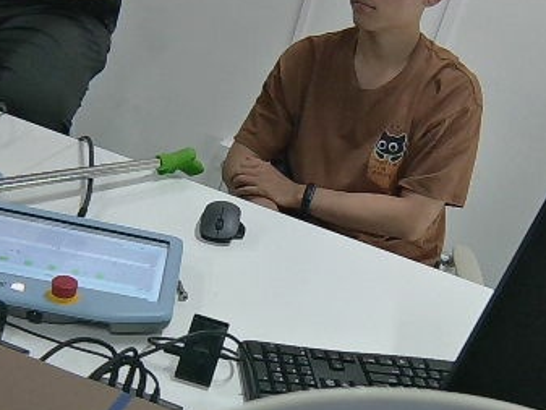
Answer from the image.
Input: Tell me the distance from the viewpoint to the point at 15,316. Measure in cm. Number only.
Output: 85.2
Input: Roughly how much farther back than the point at 208,253 is the point at 336,196, in cm? Number only.
Output: 37.4
Input: Any idea how far the point at 410,349 is from the point at 208,253, in cm? Number only.
Output: 32.7
Input: Depth to the point at 67,169, please. Measure in cm. Number only.
Output: 113.9
